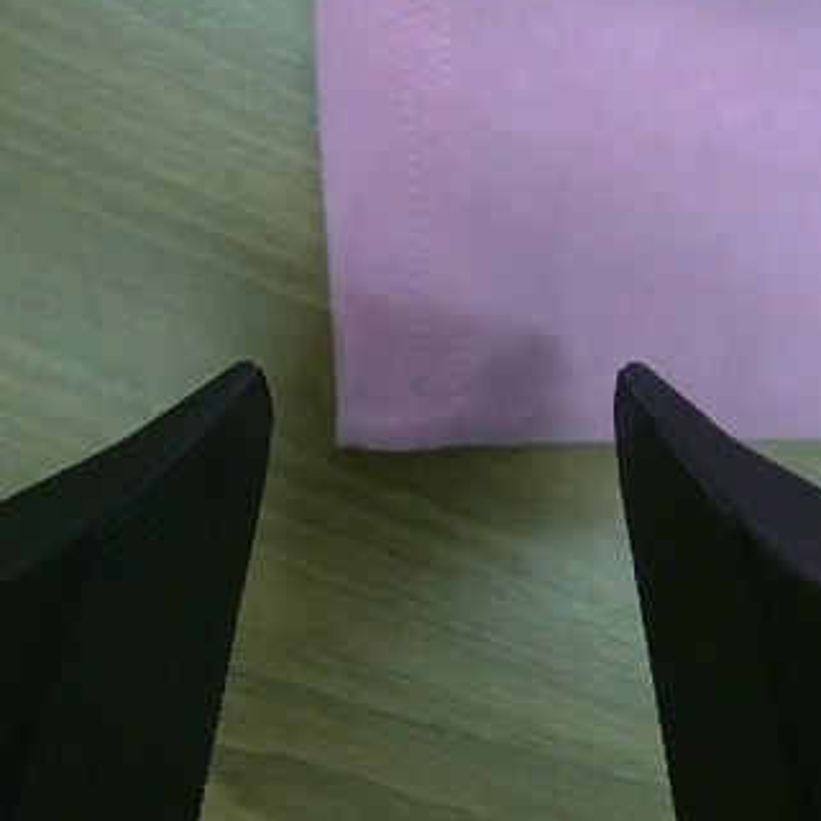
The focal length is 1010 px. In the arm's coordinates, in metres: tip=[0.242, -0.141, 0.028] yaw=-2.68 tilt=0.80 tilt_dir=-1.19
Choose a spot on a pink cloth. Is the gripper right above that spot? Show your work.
Pink cloth: at (804, 3)
Where the gripper would land: (430, 372)
Offset right in the picture: about 0.061 m
Offset up in the picture: about 0.060 m
Picture right, in the arm's axes = (cos(yaw), sin(yaw)) = (cos(-2.68), sin(-2.68)) = (-0.895, -0.445)
Picture up, in the arm's axes = (-sin(yaw), cos(yaw)) = (0.445, -0.895)
Move = offset right * picture right + offset up * picture up = 0.061 * (-0.895, -0.445) + 0.060 * (0.445, -0.895) = (-0.028, -0.081) m
Target = tip + move = (0.242, -0.141) + (-0.028, -0.081) = (0.214, -0.222) m
Length of the move = sqrt((-0.028)^2 + (-0.081)^2) = 0.086 m
Lined up (within 0.02 m)? 0.086 >= 0.02, so no
